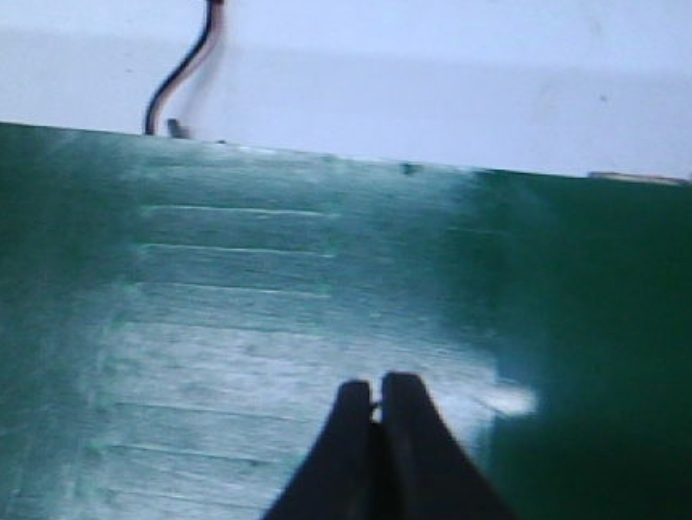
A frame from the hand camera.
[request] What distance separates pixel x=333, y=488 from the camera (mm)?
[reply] 84
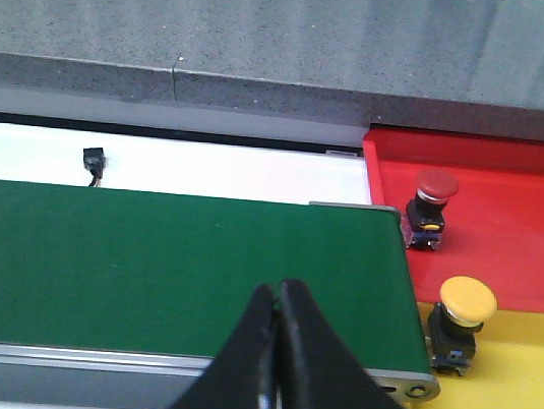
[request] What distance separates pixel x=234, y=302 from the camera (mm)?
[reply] 345
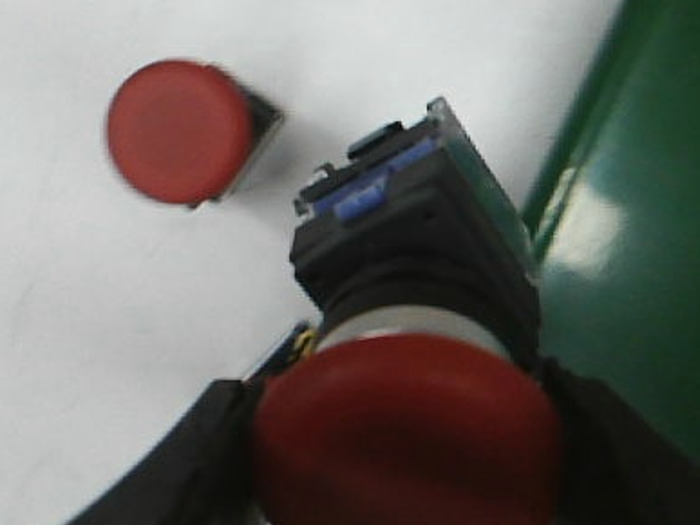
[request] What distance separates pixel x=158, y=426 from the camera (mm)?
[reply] 328
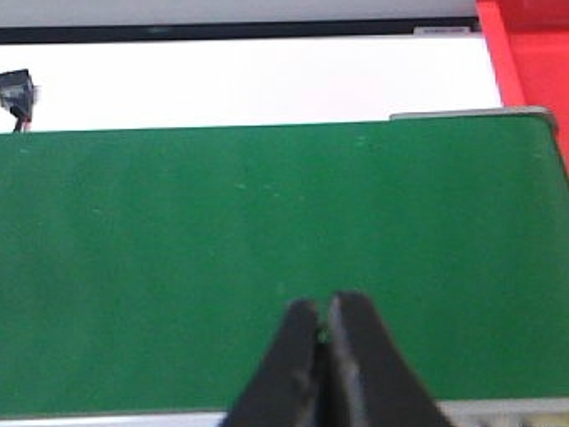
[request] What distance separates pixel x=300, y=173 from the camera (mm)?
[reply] 365
